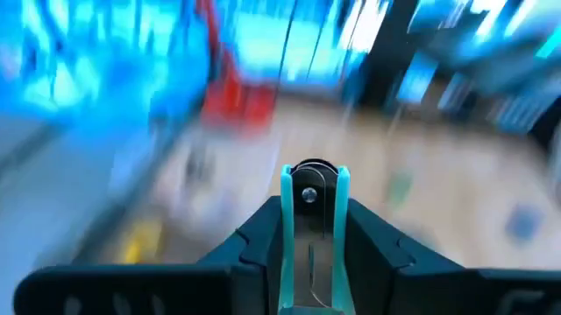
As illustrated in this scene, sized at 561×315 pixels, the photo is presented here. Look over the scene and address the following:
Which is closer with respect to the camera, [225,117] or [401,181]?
[401,181]

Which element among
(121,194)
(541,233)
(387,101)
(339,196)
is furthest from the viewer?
(387,101)

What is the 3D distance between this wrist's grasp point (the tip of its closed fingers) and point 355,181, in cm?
40.2

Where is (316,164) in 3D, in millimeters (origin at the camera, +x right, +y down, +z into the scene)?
(11, 2, 95)

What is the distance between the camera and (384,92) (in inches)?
24.41

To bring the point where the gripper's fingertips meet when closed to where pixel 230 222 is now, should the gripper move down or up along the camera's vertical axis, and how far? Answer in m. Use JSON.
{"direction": "down", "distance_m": 0.070}

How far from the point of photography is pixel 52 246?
0.351 m

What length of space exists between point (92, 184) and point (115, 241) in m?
0.122

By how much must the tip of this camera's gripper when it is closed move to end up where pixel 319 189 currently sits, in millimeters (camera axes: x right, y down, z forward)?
(2, -9, -14)

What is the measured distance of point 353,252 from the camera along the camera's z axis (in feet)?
0.274

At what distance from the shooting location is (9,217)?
37.5 cm

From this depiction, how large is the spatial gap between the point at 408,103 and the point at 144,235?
598 millimetres

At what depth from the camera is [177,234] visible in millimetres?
383

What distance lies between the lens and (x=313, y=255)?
9.5 centimetres

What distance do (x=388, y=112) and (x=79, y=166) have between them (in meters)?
0.613

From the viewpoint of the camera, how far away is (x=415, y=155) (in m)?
0.564

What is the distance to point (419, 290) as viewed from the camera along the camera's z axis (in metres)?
0.051

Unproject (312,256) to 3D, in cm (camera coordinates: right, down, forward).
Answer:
(1.0, 3.3, 9.5)

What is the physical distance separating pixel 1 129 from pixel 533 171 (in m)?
1.000

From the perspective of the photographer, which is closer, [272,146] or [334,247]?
[334,247]

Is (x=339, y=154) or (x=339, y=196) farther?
(x=339, y=154)

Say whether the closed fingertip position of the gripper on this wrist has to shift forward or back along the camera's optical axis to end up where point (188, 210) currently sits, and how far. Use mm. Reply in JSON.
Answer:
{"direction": "forward", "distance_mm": 301}

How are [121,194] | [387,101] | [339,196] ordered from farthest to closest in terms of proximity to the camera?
[387,101] → [121,194] → [339,196]

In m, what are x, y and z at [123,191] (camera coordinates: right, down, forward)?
(-0.225, 0.043, 0.397)

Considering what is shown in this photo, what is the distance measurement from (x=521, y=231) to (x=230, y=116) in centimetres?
53.5

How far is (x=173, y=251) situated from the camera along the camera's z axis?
36.5cm

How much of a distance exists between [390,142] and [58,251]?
1.882ft
